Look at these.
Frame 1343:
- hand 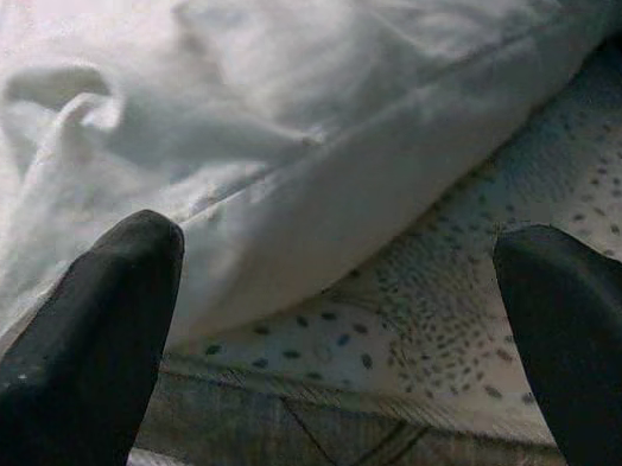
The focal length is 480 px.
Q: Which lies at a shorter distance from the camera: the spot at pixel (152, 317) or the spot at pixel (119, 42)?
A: spot at pixel (152, 317)
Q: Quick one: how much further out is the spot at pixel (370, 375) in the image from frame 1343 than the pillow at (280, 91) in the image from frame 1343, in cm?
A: 7.1
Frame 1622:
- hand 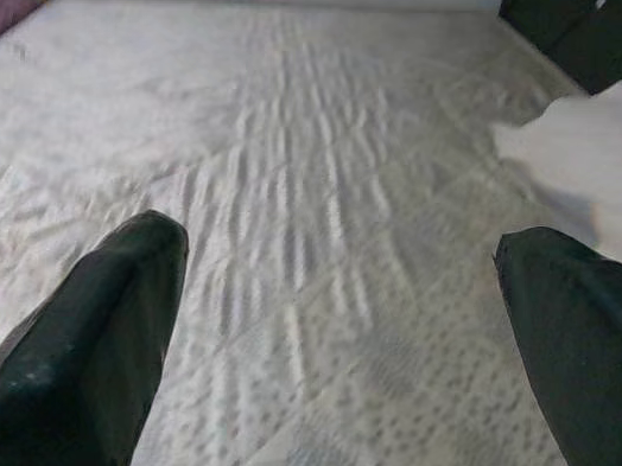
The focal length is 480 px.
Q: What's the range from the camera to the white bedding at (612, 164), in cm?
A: 58.1
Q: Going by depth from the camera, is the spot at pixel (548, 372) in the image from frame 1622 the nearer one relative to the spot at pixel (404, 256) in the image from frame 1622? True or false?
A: true
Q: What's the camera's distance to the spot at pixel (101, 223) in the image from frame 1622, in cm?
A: 60.9
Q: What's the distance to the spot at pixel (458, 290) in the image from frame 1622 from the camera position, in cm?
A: 56.6
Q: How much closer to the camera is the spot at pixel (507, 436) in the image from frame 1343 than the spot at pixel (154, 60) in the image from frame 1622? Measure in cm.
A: 75.9
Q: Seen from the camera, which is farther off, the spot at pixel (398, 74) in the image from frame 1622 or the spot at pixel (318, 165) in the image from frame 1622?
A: spot at pixel (398, 74) in the image from frame 1622
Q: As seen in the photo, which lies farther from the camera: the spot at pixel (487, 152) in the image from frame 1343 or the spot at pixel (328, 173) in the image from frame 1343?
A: spot at pixel (487, 152) in the image from frame 1343
